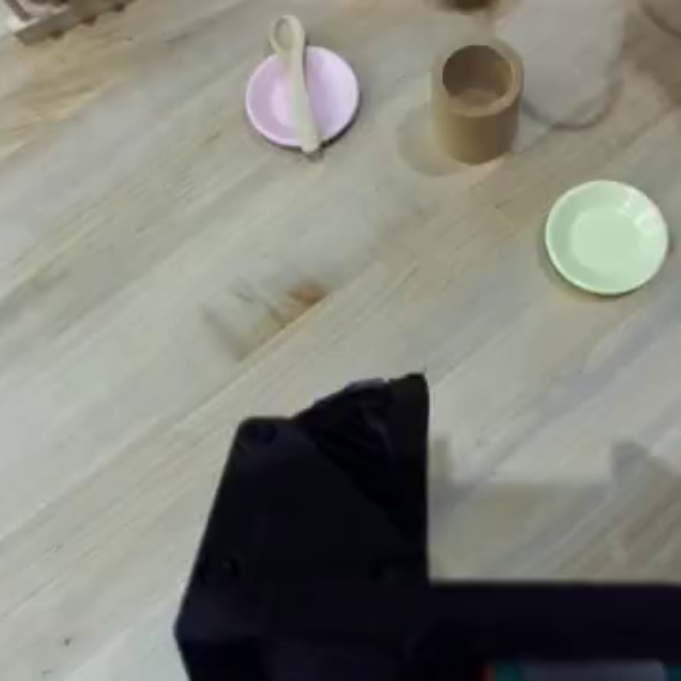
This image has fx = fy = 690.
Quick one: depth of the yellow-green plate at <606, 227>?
18.1 inches

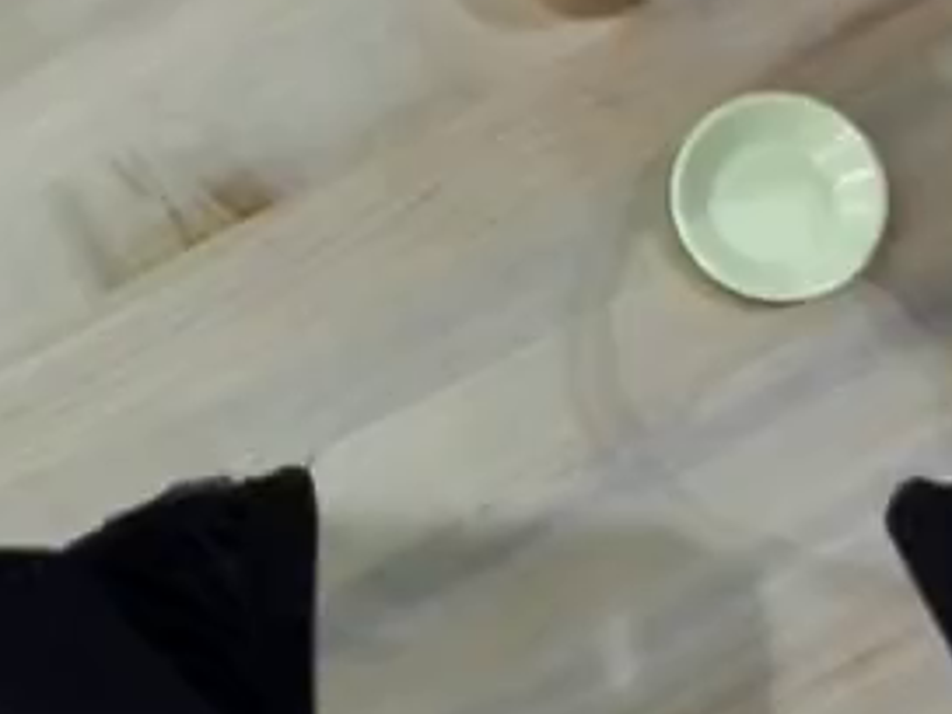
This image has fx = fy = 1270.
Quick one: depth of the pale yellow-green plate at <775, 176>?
18.8 inches

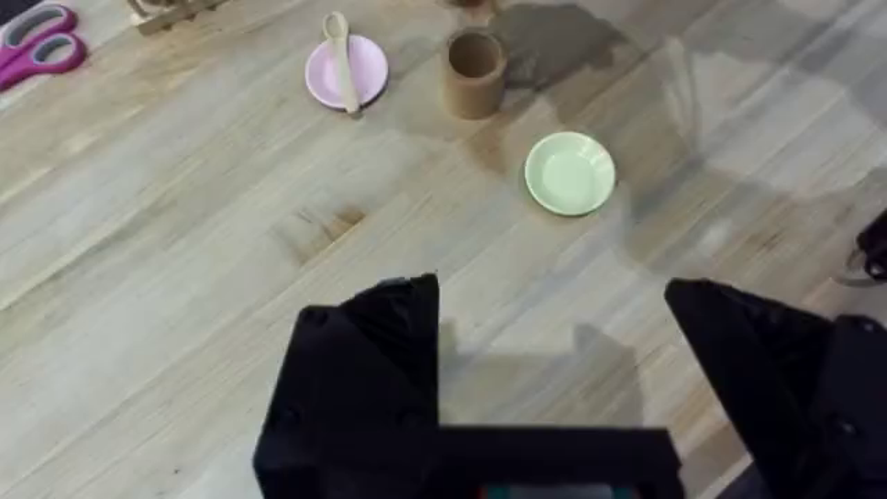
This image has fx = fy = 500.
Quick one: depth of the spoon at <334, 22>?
20.0 inches

